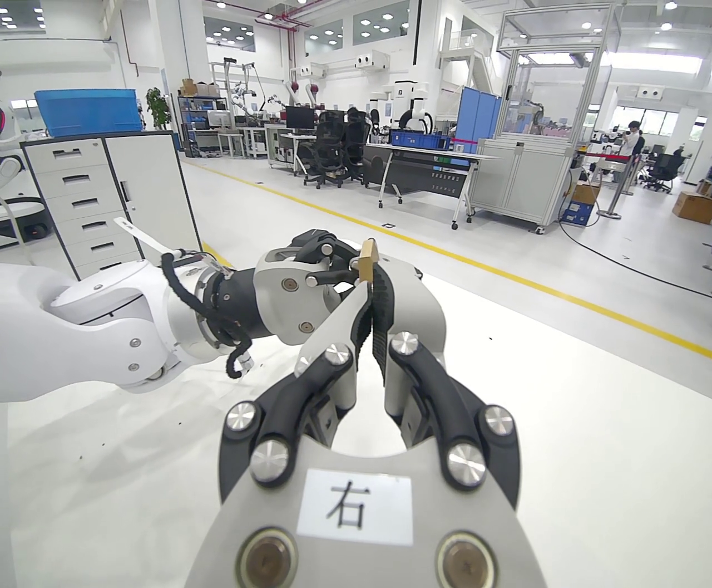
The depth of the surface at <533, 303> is 5.4 ft.
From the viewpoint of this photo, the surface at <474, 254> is 7.2 ft away.
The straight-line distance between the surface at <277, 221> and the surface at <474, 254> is 6.3 ft.
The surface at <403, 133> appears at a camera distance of 9.0 ft.
